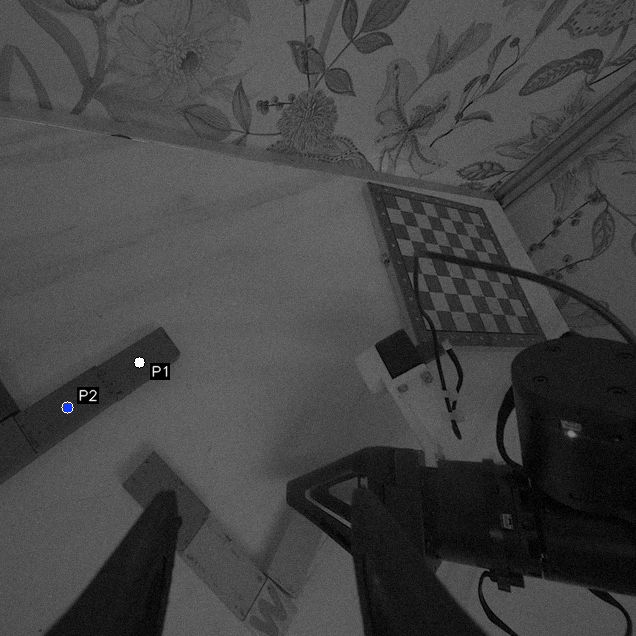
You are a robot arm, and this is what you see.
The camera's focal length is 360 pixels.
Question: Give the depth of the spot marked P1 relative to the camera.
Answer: The camera is 28.9 cm from the spot marked P1.

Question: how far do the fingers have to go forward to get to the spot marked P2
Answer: Something like 13.7 cm.

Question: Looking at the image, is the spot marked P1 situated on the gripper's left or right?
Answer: My answer: left.

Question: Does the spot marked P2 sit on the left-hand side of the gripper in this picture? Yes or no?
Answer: yes

